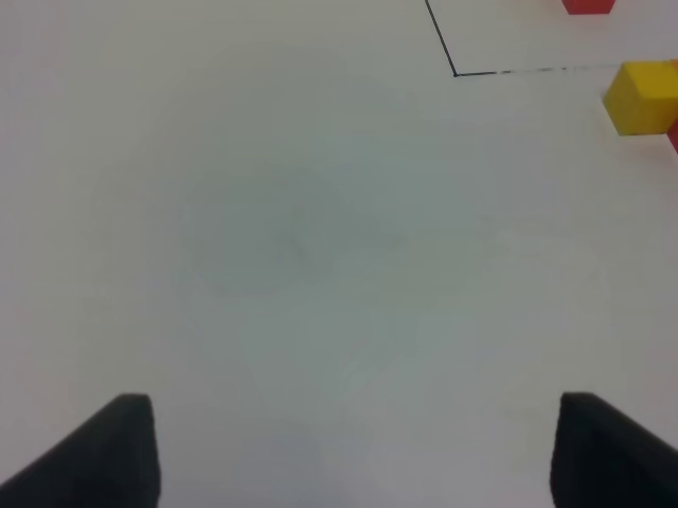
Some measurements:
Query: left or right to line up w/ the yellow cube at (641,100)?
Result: Right.
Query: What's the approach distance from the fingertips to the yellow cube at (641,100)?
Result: 14.5 in.
